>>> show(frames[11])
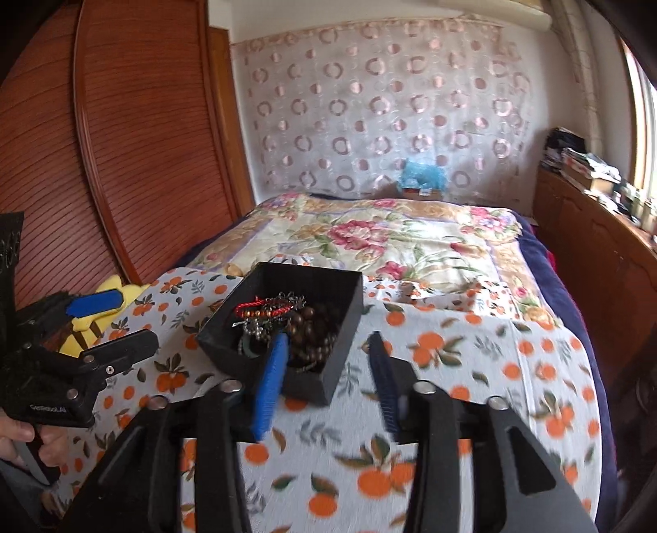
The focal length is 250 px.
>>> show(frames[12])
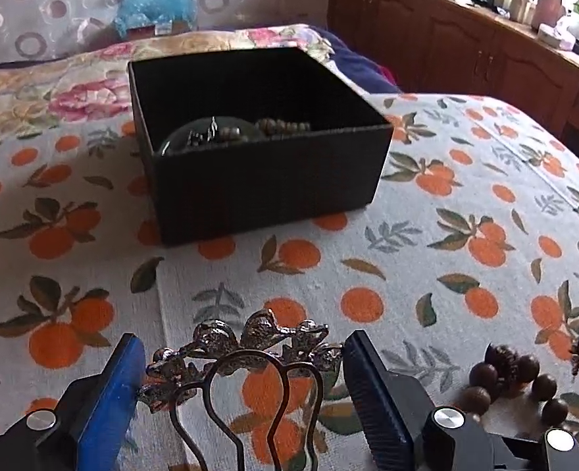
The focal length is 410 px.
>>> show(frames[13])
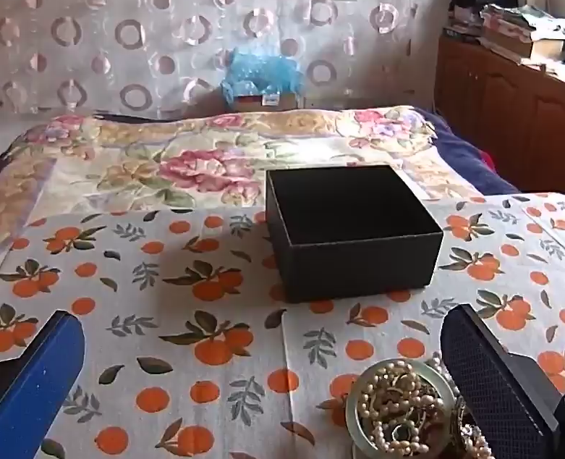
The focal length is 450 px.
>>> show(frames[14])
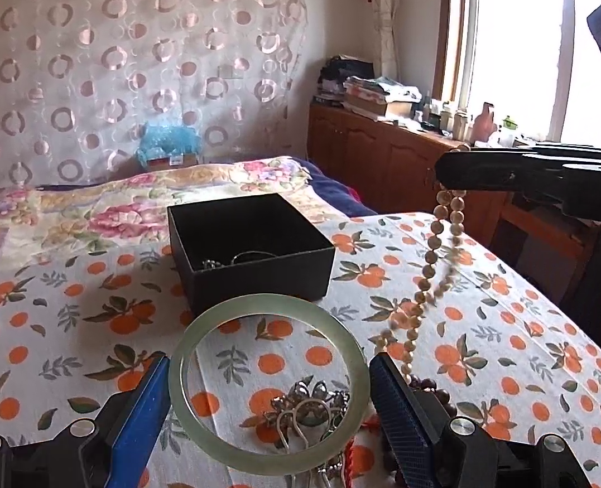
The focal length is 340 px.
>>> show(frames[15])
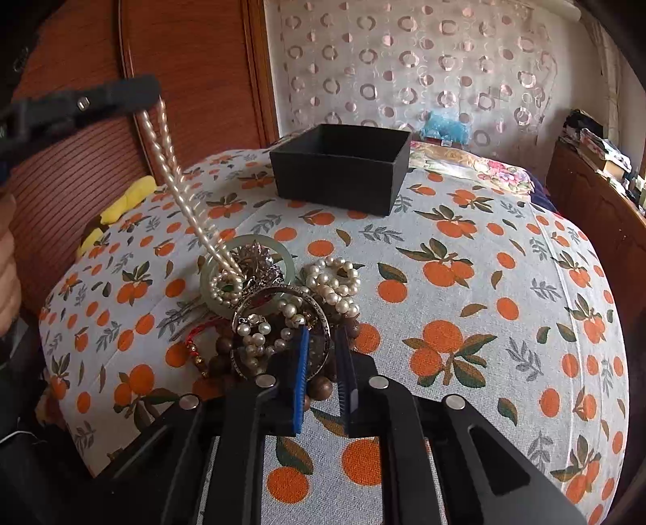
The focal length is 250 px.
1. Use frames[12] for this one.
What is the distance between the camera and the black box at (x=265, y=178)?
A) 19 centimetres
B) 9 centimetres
A
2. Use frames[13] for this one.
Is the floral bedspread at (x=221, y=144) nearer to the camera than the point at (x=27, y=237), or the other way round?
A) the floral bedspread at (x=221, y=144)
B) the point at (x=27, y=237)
B
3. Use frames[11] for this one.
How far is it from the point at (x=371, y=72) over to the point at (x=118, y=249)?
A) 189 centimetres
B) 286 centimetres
A
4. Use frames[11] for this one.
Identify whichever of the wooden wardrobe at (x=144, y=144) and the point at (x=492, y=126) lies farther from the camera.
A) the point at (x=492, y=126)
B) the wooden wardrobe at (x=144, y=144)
A
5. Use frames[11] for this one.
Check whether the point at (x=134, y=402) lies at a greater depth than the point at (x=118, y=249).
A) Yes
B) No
B
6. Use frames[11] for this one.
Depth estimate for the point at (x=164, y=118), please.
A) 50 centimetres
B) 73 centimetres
B
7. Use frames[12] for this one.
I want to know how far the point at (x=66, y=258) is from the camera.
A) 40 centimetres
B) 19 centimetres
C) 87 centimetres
B
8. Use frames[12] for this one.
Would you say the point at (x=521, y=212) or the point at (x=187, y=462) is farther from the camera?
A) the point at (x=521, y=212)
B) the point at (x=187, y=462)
A
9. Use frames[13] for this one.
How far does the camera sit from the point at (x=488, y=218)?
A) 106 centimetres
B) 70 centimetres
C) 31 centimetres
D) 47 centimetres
D
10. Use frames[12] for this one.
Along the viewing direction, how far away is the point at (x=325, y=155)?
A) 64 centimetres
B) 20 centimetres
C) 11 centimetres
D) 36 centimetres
B
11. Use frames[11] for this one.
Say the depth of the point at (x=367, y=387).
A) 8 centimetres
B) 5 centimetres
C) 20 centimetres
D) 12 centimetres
C
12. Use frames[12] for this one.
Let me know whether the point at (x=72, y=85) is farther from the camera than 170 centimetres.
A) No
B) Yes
A
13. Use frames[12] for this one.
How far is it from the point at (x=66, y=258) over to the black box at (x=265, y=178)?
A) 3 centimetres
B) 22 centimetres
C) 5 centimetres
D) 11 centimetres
D
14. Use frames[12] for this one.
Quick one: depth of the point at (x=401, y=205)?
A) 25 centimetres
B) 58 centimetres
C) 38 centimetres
A
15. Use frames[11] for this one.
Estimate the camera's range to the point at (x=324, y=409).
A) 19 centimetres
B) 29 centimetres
A
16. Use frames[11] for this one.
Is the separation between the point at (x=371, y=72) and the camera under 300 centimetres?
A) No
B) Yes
B
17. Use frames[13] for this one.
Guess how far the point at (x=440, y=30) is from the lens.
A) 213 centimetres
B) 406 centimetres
A
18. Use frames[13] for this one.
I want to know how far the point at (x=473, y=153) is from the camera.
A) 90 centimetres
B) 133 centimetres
B
